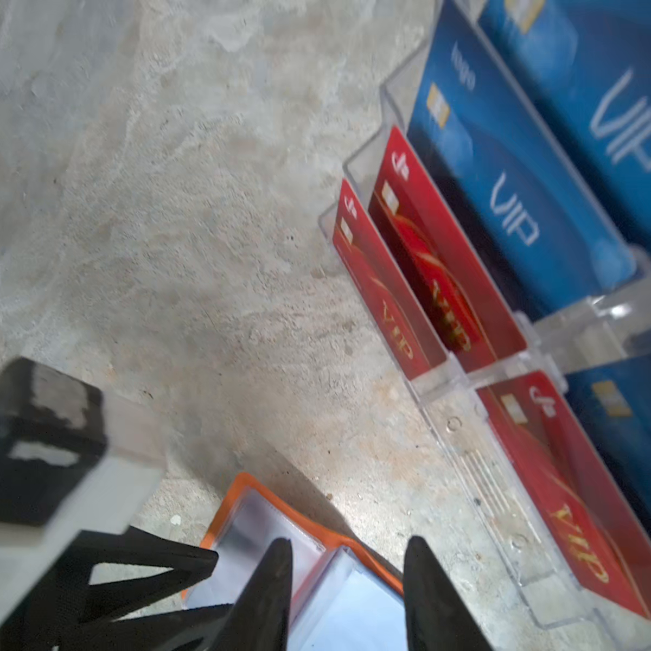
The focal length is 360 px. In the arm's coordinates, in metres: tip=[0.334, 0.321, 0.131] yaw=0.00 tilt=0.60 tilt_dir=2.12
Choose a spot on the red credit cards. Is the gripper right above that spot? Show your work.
Red credit cards: at (425, 282)
Going straight down, the gripper lands at: (405, 455)
Offset right in the image ≈ 0.016 m
Offset up in the image ≈ 0.079 m
Image right, in the arm's axes = (cos(yaw), sin(yaw)) = (cos(0.00), sin(0.00)) = (1.000, 0.000)
Image up, in the arm's axes = (-sin(yaw), cos(yaw)) = (0.000, 1.000)
Move = offset right * image right + offset up * image up = 0.016 * (1.000, 0.000) + 0.079 * (0.000, 1.000) = (0.016, 0.079) m
Goal = tip + move = (0.334, 0.321) + (0.016, 0.079) = (0.350, 0.400) m
Length of the move = sqrt(0.016^2 + 0.079^2) = 0.081 m
Lined up (within 0.02 m)? 0.081 >= 0.02, so no
